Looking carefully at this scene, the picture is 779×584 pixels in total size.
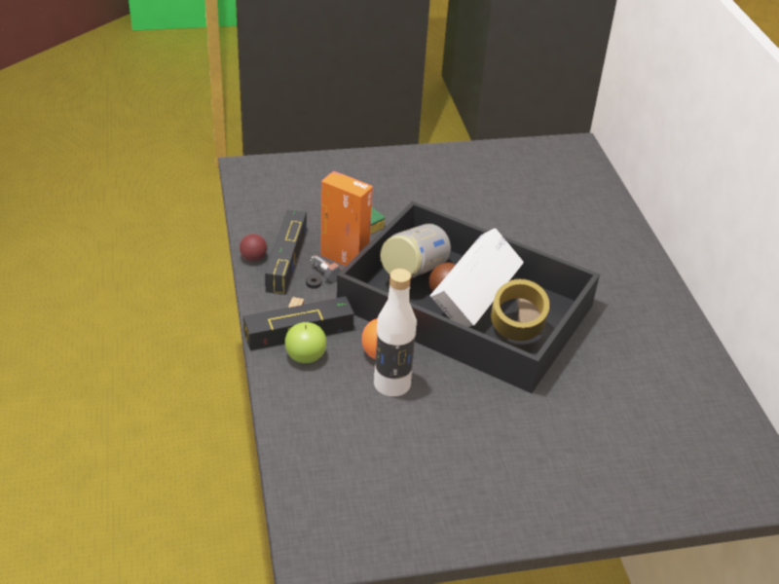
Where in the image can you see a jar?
(416, 250)

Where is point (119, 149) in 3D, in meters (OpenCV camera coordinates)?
(-0.901, -0.476, 3.555)

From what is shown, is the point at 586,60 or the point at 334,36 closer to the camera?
the point at 334,36

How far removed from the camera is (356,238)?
6.261 ft

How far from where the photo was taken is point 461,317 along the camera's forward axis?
1808mm

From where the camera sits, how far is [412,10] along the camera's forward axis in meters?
3.162

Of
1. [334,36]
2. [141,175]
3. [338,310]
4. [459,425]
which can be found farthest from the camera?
[141,175]

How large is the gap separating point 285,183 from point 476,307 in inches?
21.67

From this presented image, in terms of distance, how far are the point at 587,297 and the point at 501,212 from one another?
338mm

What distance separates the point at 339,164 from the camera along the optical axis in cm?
221.3

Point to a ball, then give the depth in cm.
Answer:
(253, 247), 192.7 cm

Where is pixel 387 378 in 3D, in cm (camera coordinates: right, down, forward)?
(-0.4, 13.7, 169.8)

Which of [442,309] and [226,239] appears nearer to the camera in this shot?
[442,309]

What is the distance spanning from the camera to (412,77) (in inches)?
130.40

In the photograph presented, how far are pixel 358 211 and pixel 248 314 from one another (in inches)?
10.51

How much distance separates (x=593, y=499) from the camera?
62.38 inches

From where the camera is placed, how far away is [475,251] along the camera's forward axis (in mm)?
1849

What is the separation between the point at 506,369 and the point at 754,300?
1.375ft

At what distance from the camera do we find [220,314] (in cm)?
296.8
